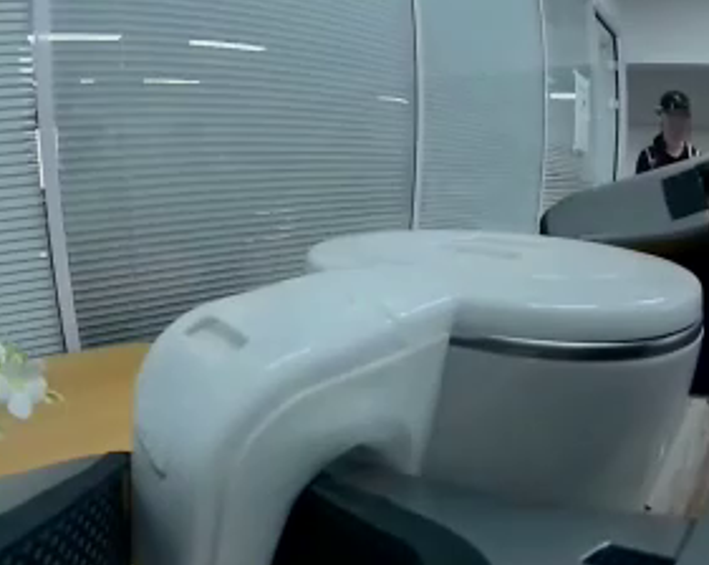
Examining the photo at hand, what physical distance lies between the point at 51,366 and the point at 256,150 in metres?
0.65

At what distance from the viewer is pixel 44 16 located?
0.44 metres

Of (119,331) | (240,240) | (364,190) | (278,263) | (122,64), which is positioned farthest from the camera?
(364,190)

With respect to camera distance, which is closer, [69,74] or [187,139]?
[69,74]

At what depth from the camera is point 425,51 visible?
117.2cm

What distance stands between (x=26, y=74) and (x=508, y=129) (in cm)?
171.9

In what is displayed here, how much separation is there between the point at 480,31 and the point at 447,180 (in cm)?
60.7

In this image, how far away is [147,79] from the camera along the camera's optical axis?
623mm

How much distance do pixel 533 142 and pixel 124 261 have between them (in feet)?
6.09

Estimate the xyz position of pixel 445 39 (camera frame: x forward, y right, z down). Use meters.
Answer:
(1.235, 0.358, -0.799)

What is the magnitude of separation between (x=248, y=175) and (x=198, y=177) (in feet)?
0.42

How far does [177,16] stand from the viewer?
0.63 metres

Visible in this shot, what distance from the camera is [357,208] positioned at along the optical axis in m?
1.11

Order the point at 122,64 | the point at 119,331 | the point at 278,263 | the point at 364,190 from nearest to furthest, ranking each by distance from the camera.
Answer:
1. the point at 122,64
2. the point at 119,331
3. the point at 278,263
4. the point at 364,190

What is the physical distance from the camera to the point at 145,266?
0.72 meters

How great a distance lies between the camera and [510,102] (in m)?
1.61

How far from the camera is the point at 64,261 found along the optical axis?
0.59 meters

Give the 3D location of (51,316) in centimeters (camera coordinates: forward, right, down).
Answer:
(59.6, -59.4, 7.7)

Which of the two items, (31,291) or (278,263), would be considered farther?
(278,263)

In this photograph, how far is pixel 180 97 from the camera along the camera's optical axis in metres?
0.68

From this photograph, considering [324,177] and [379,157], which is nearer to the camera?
[324,177]

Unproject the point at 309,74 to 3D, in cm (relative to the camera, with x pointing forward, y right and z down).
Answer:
(89.2, -8.3, -51.6)

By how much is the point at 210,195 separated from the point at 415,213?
28.16 inches
